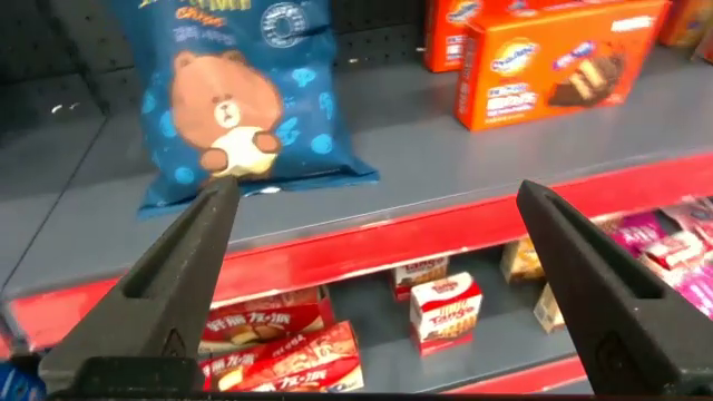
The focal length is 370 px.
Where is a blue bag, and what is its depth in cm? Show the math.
Position in the image: (241, 95)
Opposite edges: (141, 106), (332, 79)
Size in pixels = √((332 − 141)² + (106 − 79)²) = 193 px
True size ≈ 14.1 cm
Distance = focal length × true size / size in pixels = 370 × 14.1 / 193 = 27.0 cm
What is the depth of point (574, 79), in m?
0.330
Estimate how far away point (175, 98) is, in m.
0.251
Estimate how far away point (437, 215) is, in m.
0.281
